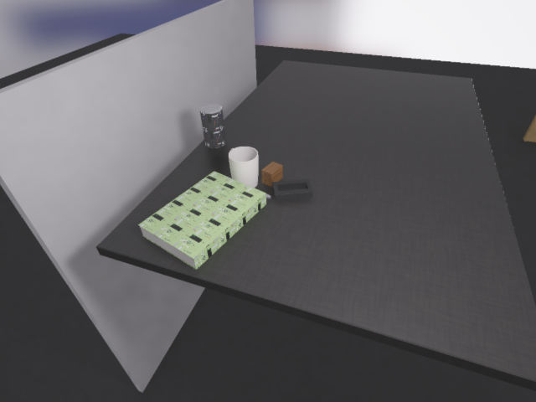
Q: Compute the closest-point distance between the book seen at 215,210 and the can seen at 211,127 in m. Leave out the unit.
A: 0.172
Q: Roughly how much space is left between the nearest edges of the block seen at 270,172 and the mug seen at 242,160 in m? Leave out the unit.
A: 0.008
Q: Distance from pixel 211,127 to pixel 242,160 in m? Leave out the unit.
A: 0.177
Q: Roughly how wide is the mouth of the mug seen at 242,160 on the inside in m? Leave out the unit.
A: 0.071
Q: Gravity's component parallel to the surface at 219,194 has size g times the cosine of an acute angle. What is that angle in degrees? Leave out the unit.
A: 90
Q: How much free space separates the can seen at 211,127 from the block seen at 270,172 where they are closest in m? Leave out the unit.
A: 0.217
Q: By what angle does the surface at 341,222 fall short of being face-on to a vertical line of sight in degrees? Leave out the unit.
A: 0
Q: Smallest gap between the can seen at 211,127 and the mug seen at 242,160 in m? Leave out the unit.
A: 0.130
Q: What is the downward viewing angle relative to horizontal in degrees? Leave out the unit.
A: 40
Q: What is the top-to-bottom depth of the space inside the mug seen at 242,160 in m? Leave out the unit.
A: 0.090
